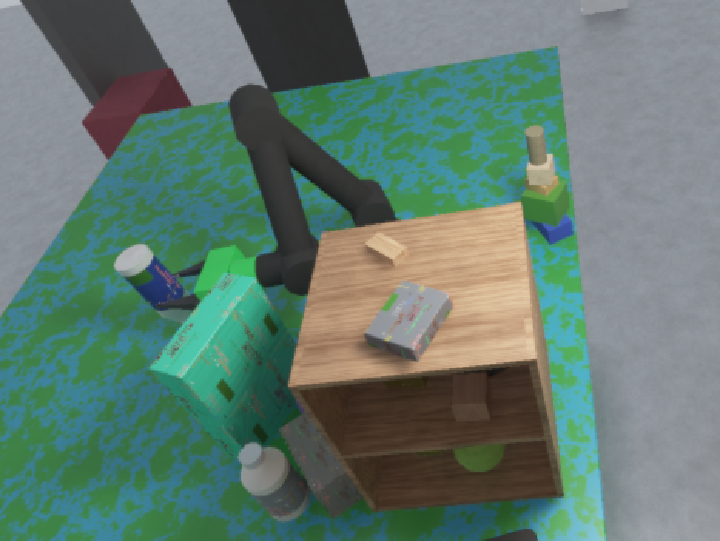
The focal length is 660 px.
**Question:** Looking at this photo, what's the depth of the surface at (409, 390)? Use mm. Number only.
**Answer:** 816

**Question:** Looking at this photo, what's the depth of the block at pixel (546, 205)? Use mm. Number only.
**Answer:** 1073

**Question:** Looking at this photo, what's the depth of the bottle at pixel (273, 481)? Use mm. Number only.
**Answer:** 861

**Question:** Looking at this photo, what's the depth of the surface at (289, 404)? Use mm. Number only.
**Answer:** 1043

